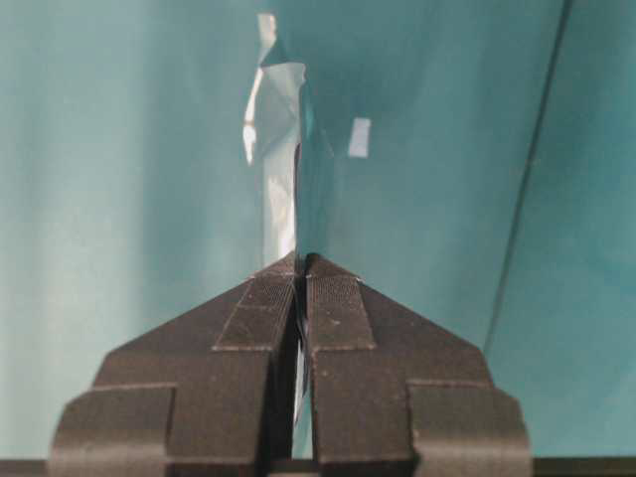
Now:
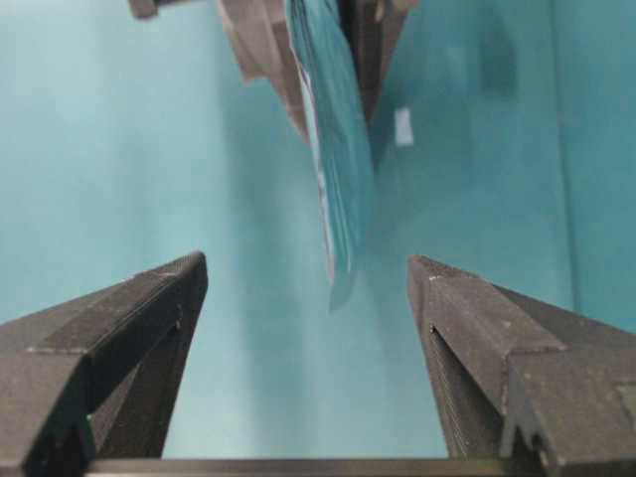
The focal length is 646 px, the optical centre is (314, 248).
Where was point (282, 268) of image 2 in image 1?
[189, 263]
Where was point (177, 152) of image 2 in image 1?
[83, 110]
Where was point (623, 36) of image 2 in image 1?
[622, 89]
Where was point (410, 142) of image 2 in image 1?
[365, 155]
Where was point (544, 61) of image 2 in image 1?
[531, 98]
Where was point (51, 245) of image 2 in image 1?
out of view
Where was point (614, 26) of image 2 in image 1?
[617, 76]
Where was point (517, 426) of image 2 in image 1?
on the gripper
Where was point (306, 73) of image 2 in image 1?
moved
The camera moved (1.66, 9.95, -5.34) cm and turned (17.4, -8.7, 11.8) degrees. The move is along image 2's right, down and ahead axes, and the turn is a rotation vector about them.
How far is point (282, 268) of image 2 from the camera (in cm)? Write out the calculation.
Match in image 1: (189, 263)
Lens distortion: small
Corrected for the turn = (189, 263) rotated by (-17.4, 8.7, -11.8) degrees = (311, 481)
Parallax in y = 481 − 268 = 213 px
Pixels from centre = 481 − 248 = 233 px
Depth = (focal length × move down − pixels from centre × move ahead) / parallax = (646 × 9.95 − 233 × (-5.34)) / 213 = (6427.7 − (-1244.22)) / 213 = 7671.92 / 213 = 36.0 cm
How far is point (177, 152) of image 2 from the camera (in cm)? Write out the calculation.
Match in image 1: (83, 110)
Lens distortion: small
Corrected for the turn = (83, 110) rotated by (-17.4, 8.7, -11.8) degrees = (188, 347)
Parallax in y = 347 − 152 = 195 px
Pixels from centre = 347 − 248 = 99 px
Depth = (focal length × move down − pixels from centre × move ahead) / parallax = (646 × 9.95 − 99 × (-5.34)) / 195 = (6427.7 − (-528.66)) / 195 = 6956.36 / 195 = 35.7 cm
